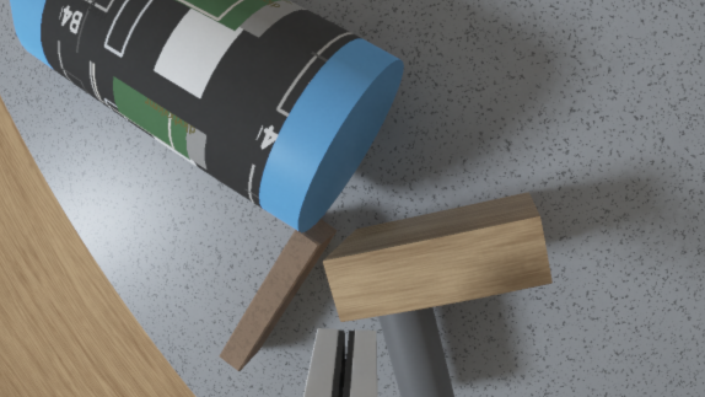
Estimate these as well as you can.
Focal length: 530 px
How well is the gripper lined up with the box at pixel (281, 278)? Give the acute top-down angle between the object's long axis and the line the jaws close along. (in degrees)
58
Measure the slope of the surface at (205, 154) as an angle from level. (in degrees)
38
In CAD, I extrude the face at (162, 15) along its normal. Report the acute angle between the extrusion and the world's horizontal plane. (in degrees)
68
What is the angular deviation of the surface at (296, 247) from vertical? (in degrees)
90
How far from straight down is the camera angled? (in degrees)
18
